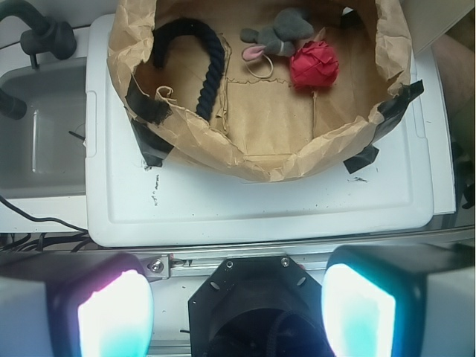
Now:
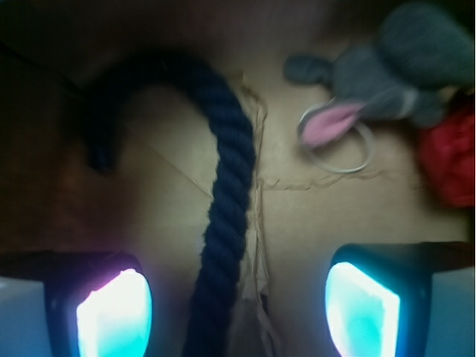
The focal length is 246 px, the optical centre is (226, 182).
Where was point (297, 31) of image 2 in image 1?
[247, 19]
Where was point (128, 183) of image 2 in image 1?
[168, 76]
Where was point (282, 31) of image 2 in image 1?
[241, 18]
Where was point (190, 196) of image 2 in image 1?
[196, 83]
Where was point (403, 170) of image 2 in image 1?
[285, 78]
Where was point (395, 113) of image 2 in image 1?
[277, 51]
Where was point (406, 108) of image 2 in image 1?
[281, 49]
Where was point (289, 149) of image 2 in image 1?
[240, 67]
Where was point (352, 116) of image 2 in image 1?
[262, 51]
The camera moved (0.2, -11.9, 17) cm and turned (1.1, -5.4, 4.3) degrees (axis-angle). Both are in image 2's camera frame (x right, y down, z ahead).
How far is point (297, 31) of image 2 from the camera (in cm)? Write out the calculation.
Match in image 1: (247, 19)
Lens distortion: too large to triangulate
Depth ≈ 12.2 cm
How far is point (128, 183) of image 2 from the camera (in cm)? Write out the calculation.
Match in image 1: (168, 76)
Lens distortion: small
With the camera's turn undone = (168, 76) rotated by (-1.1, 5.4, -4.3) degrees = (185, 87)
Parallax in y = 87 − 183 = -96 px
Pixels from centre = 87 − 182 = -95 px
Depth = (focal length × move down − pixels from centre × move ahead) ÷ parallax = (246 × (-11.9) − (-95) × 17) ÷ (-96) = (-2927.4 − (-1615)) ÷ (-96) = -1312.4 ÷ (-96) = 13.7 cm
